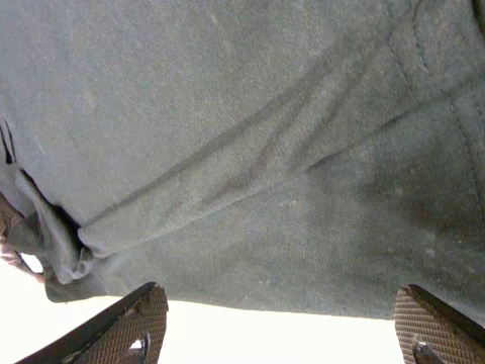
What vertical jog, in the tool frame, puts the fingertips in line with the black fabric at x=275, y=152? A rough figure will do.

Up by 2 centimeters

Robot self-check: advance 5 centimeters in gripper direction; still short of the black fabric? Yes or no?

Yes

